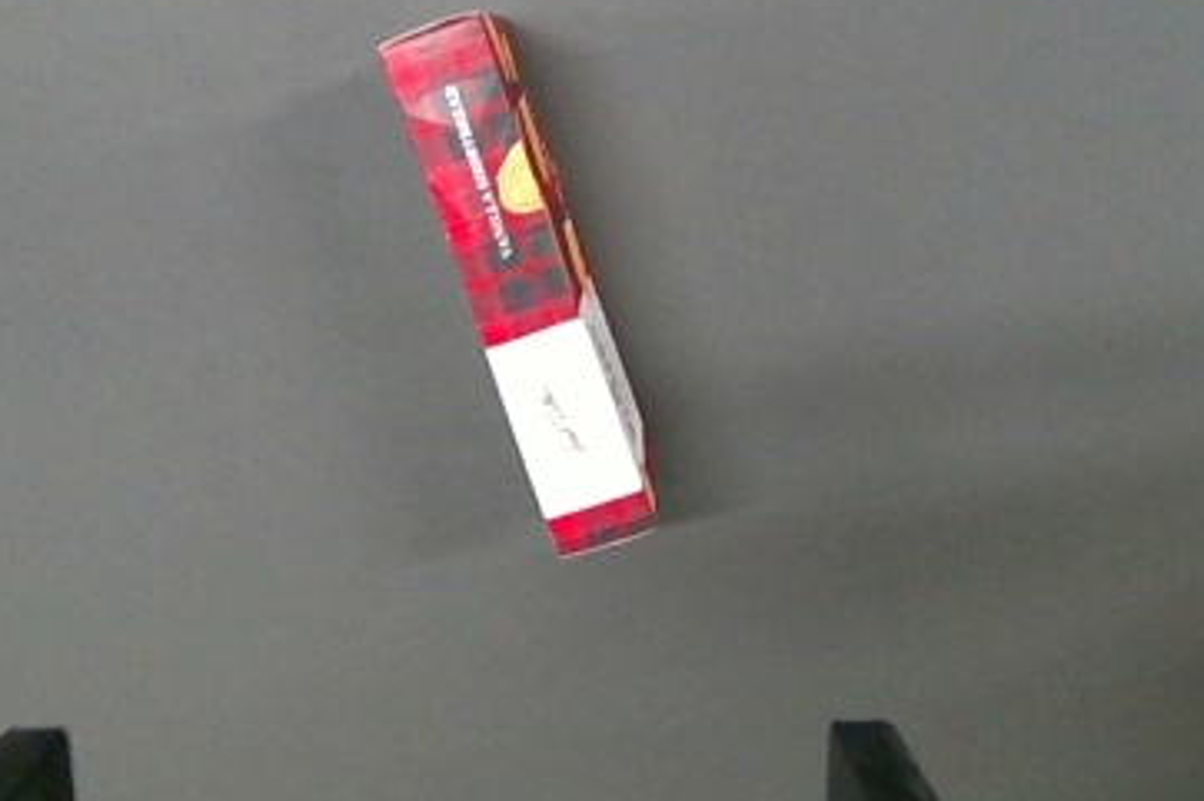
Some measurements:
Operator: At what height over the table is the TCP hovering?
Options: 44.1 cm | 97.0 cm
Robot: 44.1 cm
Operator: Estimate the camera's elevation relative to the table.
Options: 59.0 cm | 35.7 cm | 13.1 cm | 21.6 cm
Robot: 59.0 cm
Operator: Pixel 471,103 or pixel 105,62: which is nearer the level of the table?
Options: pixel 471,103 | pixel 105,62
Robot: pixel 105,62
